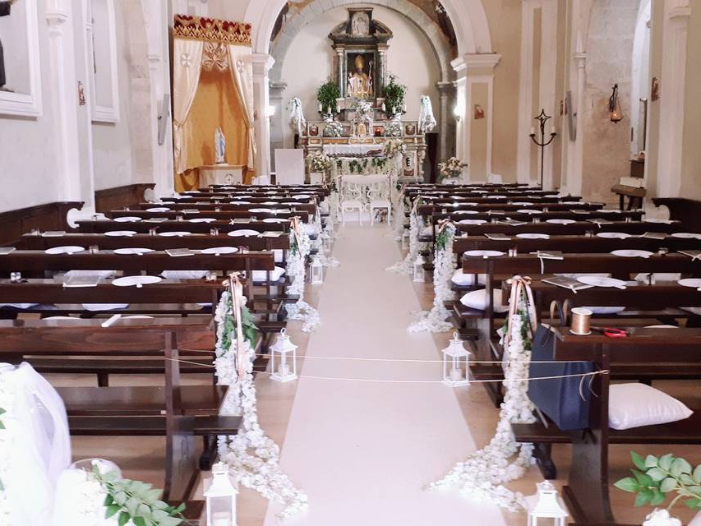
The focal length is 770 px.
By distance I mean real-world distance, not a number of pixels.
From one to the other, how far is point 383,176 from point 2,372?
42.7 ft

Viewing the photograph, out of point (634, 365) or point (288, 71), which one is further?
point (288, 71)

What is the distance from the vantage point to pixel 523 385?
350 cm

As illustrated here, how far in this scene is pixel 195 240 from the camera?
582cm

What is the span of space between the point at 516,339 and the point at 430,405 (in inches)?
41.4

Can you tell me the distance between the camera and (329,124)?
774 inches

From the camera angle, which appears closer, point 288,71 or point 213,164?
point 213,164

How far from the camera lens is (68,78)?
8.12 m

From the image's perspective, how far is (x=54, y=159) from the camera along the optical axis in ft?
26.6

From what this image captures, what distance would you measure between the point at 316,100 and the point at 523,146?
7.76m

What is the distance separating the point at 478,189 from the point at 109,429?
30.6 feet

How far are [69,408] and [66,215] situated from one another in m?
5.33

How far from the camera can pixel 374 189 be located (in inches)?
605

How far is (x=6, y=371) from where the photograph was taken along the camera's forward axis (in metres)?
2.47

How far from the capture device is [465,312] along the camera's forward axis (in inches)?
208

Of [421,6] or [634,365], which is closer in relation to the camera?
[634,365]

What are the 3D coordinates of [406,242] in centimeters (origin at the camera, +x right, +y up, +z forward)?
(83, 31, 1150)

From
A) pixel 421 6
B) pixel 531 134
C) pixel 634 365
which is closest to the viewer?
pixel 634 365

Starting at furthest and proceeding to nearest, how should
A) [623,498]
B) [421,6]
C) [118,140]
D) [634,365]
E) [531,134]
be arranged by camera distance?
[421,6] → [531,134] → [118,140] → [634,365] → [623,498]

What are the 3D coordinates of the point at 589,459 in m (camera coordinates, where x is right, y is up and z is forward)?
(0.93, -0.77, 3.01)

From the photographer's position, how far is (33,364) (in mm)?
4018

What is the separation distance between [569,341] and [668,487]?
0.96 meters

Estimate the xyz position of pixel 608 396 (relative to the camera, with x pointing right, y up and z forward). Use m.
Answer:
(0.97, -0.50, 2.90)
